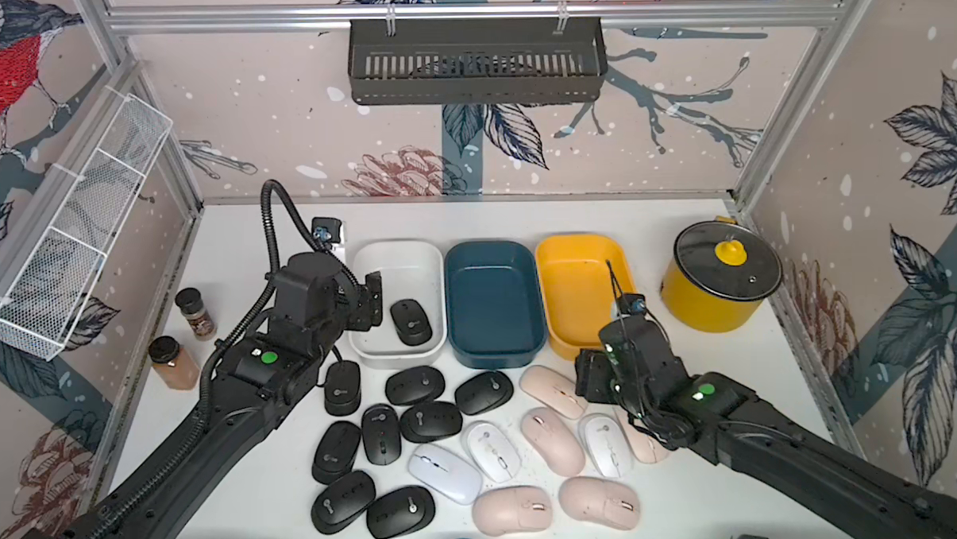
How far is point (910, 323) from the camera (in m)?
0.805
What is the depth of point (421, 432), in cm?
88.7
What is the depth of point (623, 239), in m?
1.152
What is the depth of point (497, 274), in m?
1.100
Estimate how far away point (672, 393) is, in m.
0.637
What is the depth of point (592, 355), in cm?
75.3
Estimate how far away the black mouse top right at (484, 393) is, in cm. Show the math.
True span ≈ 10.1 cm
Edge pixels: (454, 403), (513, 383)
Span in the image = √((513 - 454)² + (403 - 383)²) = 62 px
Focal length ≈ 580 px
Depth = focal length · true span / span in the image = 580 · 10.1 / 62 = 94.5 cm
